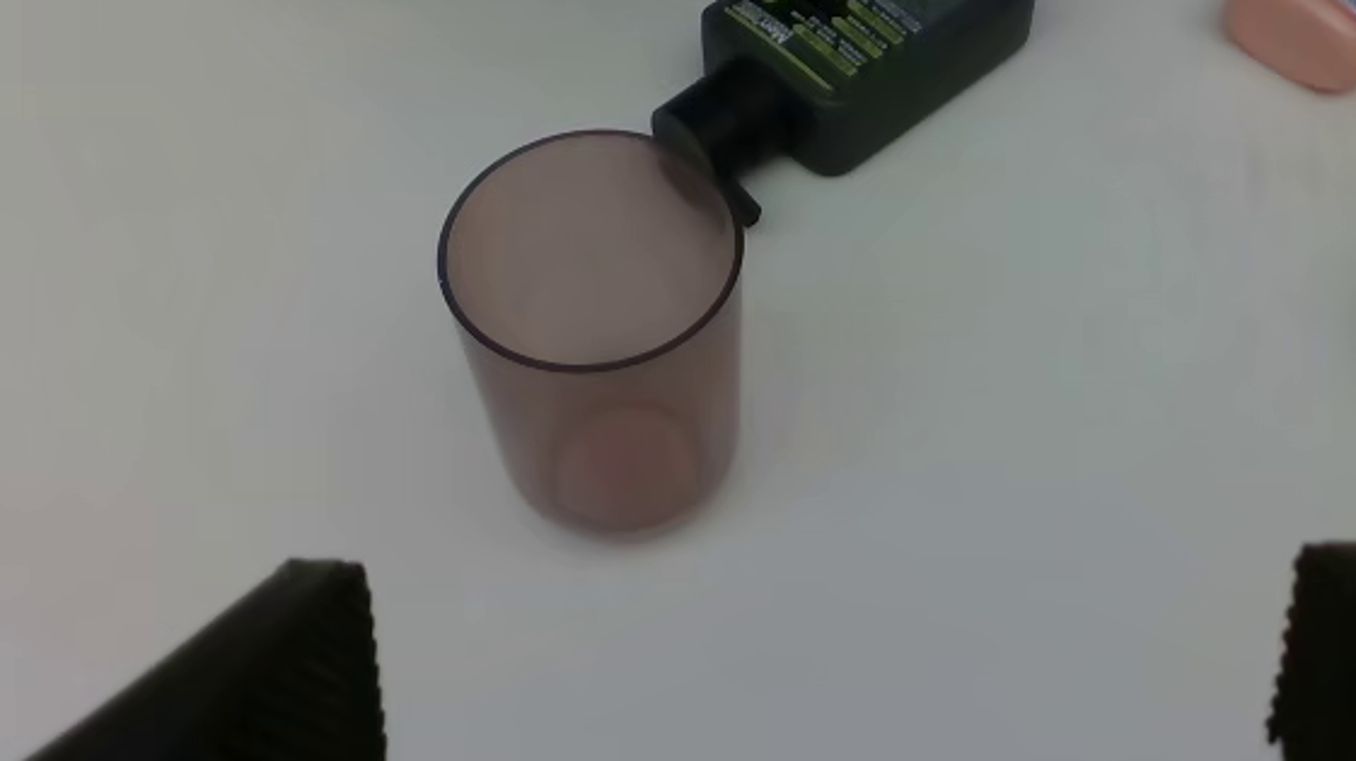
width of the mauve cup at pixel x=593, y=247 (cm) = 6.3
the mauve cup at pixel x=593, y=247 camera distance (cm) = 37.6
